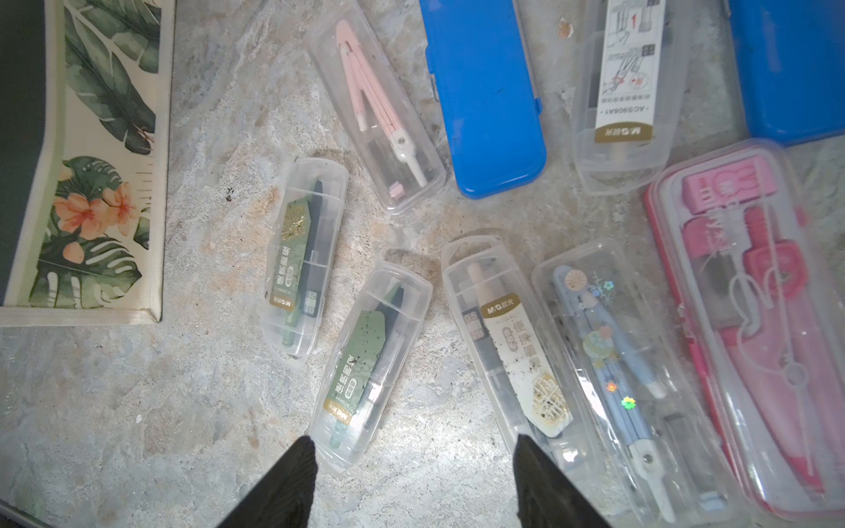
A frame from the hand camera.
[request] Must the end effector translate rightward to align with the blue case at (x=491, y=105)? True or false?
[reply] True.
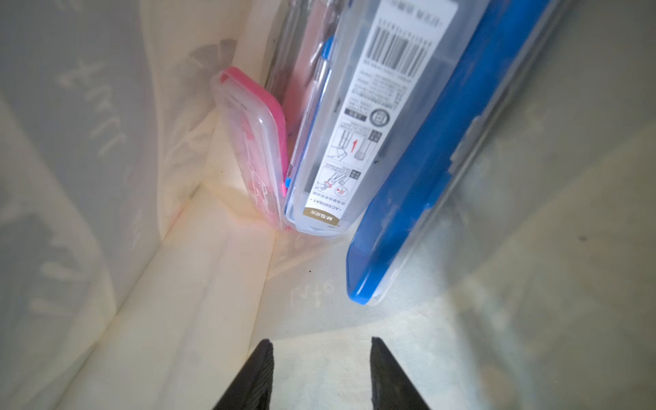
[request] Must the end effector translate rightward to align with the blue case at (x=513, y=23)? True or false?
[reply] True.
